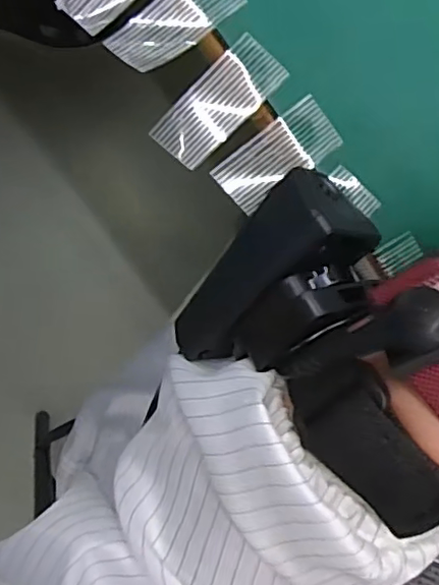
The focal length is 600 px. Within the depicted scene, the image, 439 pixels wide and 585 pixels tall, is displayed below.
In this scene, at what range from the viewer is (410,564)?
0.585 ft

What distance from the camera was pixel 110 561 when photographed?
0.630ft

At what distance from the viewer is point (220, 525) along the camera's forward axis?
0.601 feet

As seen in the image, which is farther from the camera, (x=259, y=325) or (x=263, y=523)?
(x=259, y=325)

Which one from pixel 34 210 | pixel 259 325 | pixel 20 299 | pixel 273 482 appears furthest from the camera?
pixel 34 210

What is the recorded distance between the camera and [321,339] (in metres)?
0.170

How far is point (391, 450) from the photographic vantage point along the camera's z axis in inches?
6.02

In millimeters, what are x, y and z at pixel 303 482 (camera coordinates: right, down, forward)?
(22, 50, 163)

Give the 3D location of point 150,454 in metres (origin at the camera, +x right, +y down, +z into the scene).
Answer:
(-0.024, 0.055, 0.206)

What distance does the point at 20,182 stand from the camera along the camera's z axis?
148.4cm

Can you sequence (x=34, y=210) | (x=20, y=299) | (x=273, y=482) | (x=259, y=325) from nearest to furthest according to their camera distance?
(x=273, y=482) → (x=259, y=325) → (x=20, y=299) → (x=34, y=210)

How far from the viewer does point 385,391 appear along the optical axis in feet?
0.522

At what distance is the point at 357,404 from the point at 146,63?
12.4 centimetres

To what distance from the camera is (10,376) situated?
46.08 inches

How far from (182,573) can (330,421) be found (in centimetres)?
7.2

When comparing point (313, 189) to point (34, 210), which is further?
point (34, 210)

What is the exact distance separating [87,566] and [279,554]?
61 mm

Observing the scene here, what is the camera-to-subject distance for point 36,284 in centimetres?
118.7

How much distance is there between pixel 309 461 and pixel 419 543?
42mm

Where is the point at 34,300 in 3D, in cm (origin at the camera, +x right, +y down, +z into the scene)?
(-36.7, 1.6, 117.9)

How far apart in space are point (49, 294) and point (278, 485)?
1.105m

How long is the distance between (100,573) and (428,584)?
0.164m
